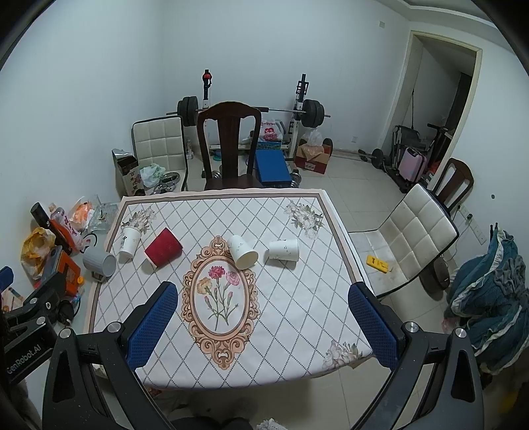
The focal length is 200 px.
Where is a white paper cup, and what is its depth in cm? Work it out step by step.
Pixel: (245, 257)
Edge pixels: (227, 241), (252, 265)
Size in pixels = √((252 - 227)² + (265 - 241)²) = 35 px
True size ≈ 10.2 cm
Depth = focal length · true size / size in pixels = 200 · 10.2 / 35 = 58.3 cm
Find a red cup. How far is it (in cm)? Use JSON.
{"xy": [166, 247], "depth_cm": 55.3}
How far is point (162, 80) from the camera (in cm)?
158.6
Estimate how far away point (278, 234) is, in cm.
70.7
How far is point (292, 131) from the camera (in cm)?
218.9
